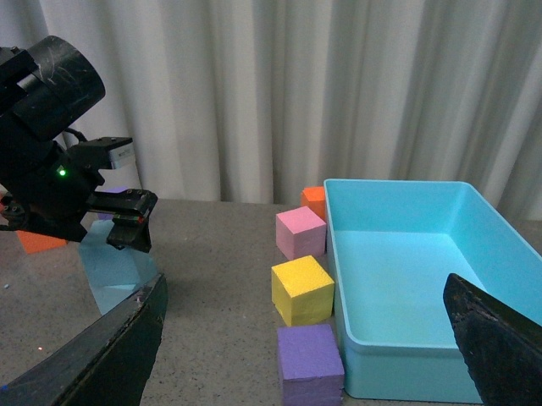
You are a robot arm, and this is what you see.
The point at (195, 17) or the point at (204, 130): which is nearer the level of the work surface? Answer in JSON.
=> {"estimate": "point at (204, 130)"}
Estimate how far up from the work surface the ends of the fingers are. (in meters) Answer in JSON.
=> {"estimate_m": 0.277}
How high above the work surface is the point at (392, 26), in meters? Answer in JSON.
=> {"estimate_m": 0.327}
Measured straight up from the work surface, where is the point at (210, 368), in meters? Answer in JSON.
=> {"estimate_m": 0.000}
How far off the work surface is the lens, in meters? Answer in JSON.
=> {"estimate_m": 0.347}
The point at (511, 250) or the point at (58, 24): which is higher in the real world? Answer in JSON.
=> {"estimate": "point at (58, 24)"}
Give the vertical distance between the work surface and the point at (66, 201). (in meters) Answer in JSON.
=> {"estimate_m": 0.195}
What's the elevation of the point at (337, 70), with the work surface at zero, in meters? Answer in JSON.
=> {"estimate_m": 0.256}
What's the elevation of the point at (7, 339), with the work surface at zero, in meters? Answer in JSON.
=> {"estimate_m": 0.000}
